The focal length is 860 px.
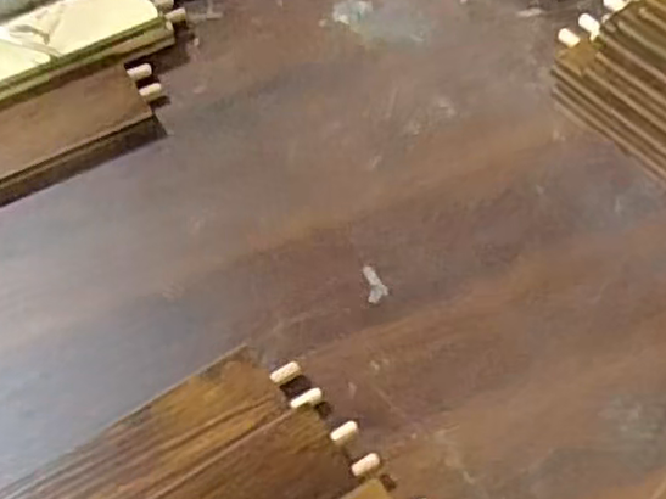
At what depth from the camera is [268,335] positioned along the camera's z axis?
19.98 inches

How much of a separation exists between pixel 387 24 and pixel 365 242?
7.28 inches

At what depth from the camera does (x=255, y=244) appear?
538mm

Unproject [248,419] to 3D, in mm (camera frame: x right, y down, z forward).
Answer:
(-45, 92, 461)

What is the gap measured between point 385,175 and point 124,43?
0.667 ft

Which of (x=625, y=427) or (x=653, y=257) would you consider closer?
(x=625, y=427)

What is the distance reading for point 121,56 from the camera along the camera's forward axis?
59.9 cm

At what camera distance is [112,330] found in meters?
0.50

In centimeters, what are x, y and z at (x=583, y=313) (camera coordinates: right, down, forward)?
(14.4, 3.9, 53.1)

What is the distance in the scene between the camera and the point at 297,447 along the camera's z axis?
45.0cm

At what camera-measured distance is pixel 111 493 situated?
44.0 cm

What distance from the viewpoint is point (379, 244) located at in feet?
1.80

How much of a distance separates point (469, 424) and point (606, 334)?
10.0 centimetres

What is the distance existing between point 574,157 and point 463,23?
13.0 cm

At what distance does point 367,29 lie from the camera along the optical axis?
25.35 inches

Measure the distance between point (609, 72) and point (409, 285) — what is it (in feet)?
0.59

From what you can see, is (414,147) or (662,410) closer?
(662,410)

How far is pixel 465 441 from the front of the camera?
0.48 meters

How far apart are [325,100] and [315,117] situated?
1.7 centimetres

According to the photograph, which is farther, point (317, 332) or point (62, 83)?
point (62, 83)

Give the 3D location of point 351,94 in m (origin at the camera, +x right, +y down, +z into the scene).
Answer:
(0.010, -0.105, 0.611)
